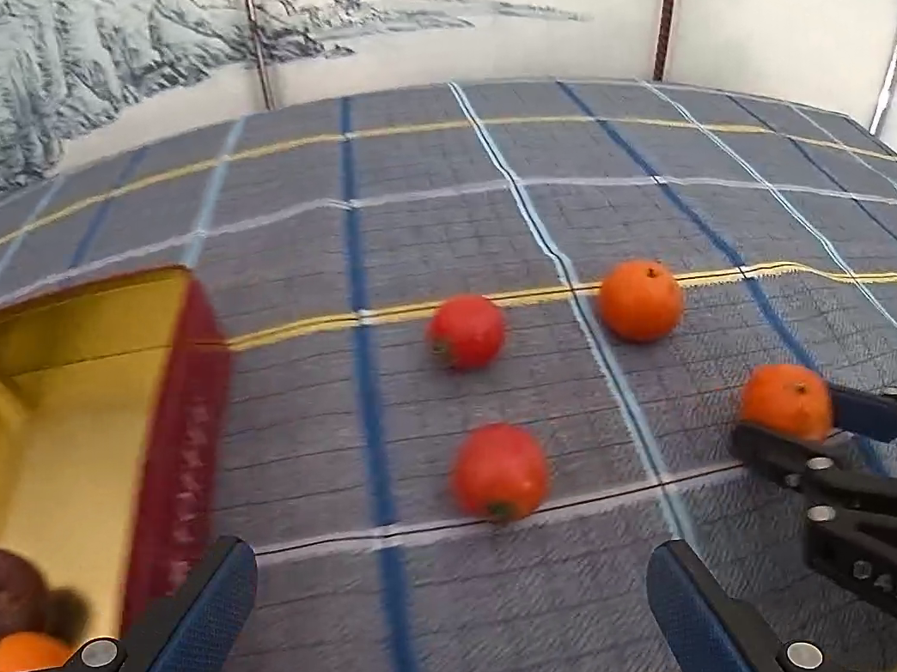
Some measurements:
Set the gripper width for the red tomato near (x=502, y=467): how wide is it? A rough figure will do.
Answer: 3cm
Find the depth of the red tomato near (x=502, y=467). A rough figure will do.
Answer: 16cm
